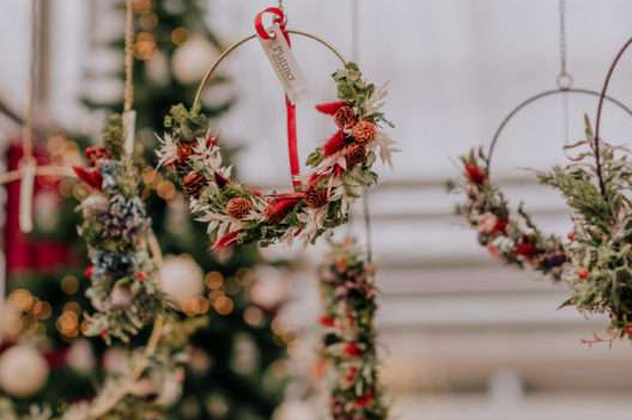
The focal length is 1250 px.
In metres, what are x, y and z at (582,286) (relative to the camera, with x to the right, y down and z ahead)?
(0.51, 0.15, 2.43)

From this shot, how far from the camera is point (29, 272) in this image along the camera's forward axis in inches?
209

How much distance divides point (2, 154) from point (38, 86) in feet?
1.79

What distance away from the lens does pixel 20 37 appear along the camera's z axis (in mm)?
7230

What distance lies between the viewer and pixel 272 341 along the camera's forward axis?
5.33 metres

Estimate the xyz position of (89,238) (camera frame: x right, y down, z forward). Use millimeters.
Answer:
(-560, 71, 3064)

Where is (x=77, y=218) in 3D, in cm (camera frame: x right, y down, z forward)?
(-100, 4, 520)

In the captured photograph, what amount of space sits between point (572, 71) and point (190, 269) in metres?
3.99

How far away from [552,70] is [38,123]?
3.26 meters

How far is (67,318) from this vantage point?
5.20 m

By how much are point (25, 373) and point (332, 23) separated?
3447 millimetres

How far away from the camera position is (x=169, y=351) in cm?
353

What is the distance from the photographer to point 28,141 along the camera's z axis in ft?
12.4

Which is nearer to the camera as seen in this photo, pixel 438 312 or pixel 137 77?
pixel 137 77

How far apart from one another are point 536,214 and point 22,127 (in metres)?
3.97

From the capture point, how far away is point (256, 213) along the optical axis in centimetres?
243

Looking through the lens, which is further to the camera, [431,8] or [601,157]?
[431,8]

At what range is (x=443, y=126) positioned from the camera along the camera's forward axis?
28.9 feet

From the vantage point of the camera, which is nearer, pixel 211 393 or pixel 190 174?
pixel 190 174

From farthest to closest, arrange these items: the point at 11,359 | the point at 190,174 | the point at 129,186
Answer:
the point at 11,359 > the point at 129,186 > the point at 190,174

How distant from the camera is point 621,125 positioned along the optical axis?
839cm

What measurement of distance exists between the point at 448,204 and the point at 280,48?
302 inches

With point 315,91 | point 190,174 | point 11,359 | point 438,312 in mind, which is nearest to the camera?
point 190,174
